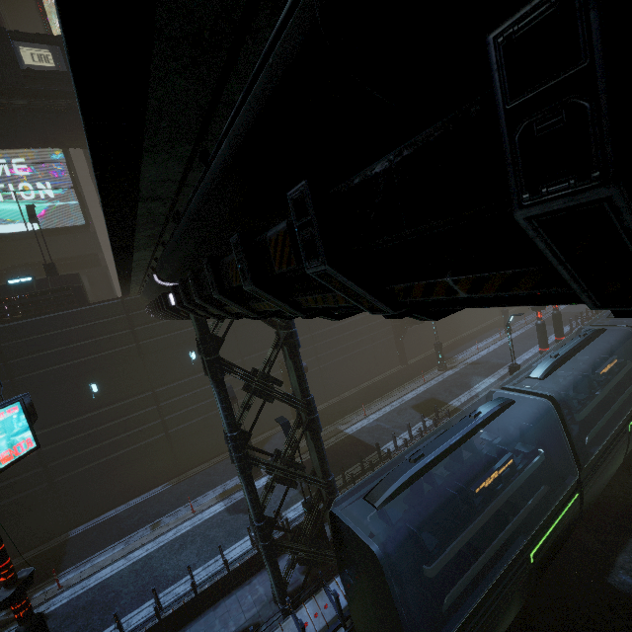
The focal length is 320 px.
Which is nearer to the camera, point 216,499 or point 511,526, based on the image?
point 511,526

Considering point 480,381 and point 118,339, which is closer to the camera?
point 118,339

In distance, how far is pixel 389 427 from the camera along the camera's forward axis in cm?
2031

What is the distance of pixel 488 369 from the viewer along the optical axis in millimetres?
25109

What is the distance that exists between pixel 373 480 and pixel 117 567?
1232cm

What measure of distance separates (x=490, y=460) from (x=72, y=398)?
20904 mm

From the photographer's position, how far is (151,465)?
2000cm

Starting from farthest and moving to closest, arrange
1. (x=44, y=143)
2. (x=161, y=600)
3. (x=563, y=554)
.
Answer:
(x=44, y=143)
(x=161, y=600)
(x=563, y=554)

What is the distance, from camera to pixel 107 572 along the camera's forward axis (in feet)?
46.4

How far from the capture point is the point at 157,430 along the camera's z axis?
20000 millimetres

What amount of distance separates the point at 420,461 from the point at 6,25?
47.0 metres

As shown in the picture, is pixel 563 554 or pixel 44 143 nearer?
pixel 563 554

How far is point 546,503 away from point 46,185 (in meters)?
37.0

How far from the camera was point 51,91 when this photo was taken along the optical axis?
58.1 feet

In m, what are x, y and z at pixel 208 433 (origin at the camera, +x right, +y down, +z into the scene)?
(-7.39, 8.07, 21.80)

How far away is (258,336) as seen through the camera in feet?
77.8

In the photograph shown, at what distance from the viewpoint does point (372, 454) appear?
17875 mm

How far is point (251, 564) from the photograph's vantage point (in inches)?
480

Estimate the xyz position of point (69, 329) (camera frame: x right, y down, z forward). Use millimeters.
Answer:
(-13864, 750, 17781)

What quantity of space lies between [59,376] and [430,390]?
23904mm

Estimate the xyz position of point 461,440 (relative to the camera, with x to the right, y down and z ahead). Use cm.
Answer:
(422, 362, 915)

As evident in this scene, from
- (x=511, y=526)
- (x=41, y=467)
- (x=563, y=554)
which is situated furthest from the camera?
(x=41, y=467)

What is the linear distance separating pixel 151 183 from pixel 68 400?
19.8 metres
